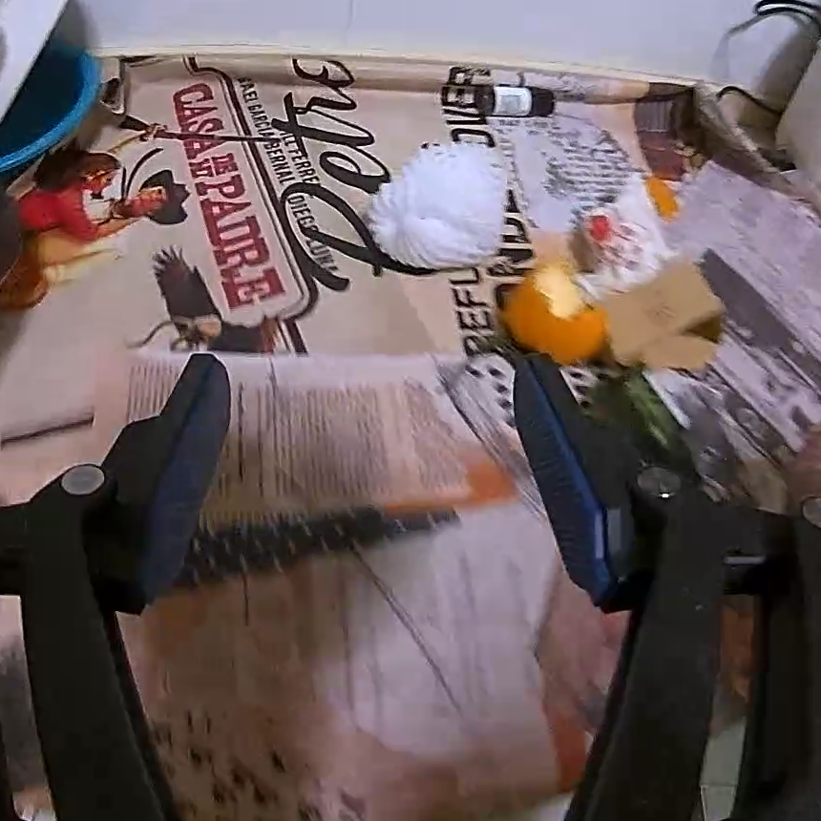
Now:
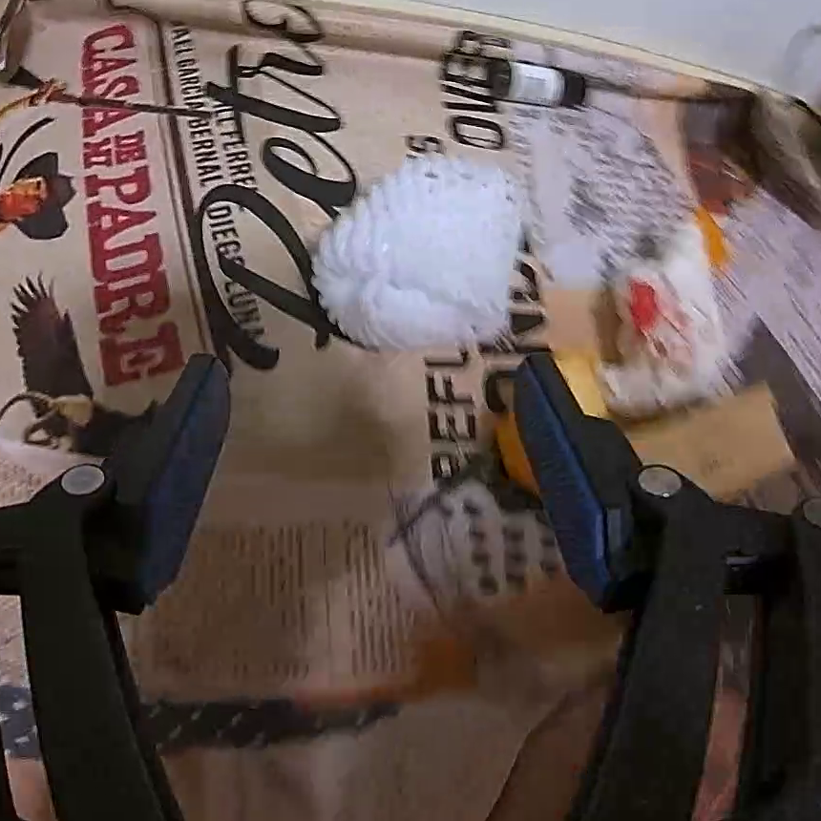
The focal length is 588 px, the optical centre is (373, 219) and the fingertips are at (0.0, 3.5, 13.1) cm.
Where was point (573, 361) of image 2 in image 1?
[553, 270]
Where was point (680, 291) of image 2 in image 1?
[624, 215]
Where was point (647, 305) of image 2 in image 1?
[602, 226]
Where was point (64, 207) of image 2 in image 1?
[182, 204]
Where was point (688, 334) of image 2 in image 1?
[634, 240]
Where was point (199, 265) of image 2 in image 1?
[286, 232]
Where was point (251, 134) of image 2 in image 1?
[310, 150]
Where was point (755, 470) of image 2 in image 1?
[695, 319]
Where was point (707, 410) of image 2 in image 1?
[652, 285]
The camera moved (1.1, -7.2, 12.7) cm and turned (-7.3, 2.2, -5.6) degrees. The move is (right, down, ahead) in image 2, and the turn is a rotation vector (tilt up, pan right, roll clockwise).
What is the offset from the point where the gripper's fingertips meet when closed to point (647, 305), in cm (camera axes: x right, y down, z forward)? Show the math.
In image 1: (602, 226)
Lens distortion: large, but it mostly cancels out here
Corrected for the turn = (602, 226) rotated by (7.3, -2.2, 5.6) degrees = (579, 172)
Shift in y = 172 - 305 = -133 px
Pixels from centre = 172 - 219 = -47 px
Depth = (focal length × move down - pixels from centre × move ahead) / shift = (588 × (-7.2) - (-47) × 12.7) / (-133) = (-4233.6 - (-596.9)) / (-133) = -3636.7 / (-133) = 27.3 cm
Right of the camera ≈ 14.0 cm
Down from the camera ≈ 4.4 cm
Offset = (right, down, depth) - fingertips = (14.0, 4.4, 27.3) - (0.0, 3.5, 13.1) = (14.0, 0.9, 14.2) cm
Between the fingers? no
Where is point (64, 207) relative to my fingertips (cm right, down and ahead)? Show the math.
In image 1: (182, 204)
Lens distortion: large, but it mostly cancels out here
Corrected for the turn = (182, 204) rotated by (7.3, -2.2, 5.6) degrees = (160, 107)
Shift in y = 107 - 207 = -100 px
Pixels from centre = 107 - 219 = -112 px
Depth = (focal length × move down - pixels from centre × move ahead) / shift = (588 × (-7.2) - (-112) × 12.7) / (-100) = (-4233.6 - (-1422.4)) / (-100) = -2811.2 / (-100) = 28.1 cm
Right of the camera ≈ -16.4 cm
Down from the camera ≈ -0.6 cm
Offset = (right, down, depth) - fingertips = (-16.4, -0.6, 28.1) - (0.0, 3.5, 13.1) = (-16.4, -4.1, 15.0) cm
Between the fingers? no
